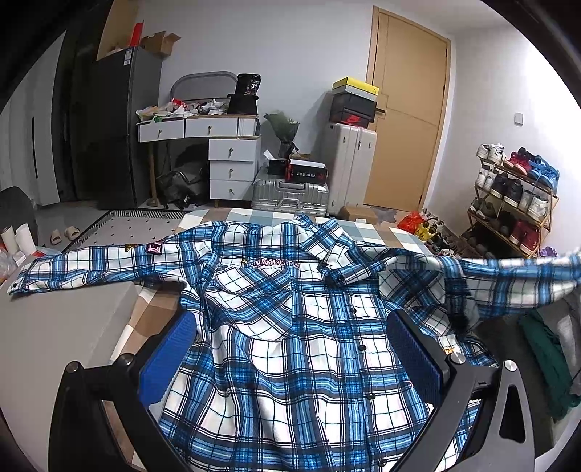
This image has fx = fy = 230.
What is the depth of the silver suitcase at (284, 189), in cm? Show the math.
Real size ≈ 45.3 cm
Opposite edges: (253, 186), (328, 194)
Apparent size = √((328 - 253)² + (194 - 186)²) = 75 px
Distance = focal length × real size / apparent size = 230 × 45.3 / 75 = 138.9 cm
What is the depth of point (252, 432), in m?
0.176
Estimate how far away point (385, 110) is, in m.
1.579
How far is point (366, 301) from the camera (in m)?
0.375
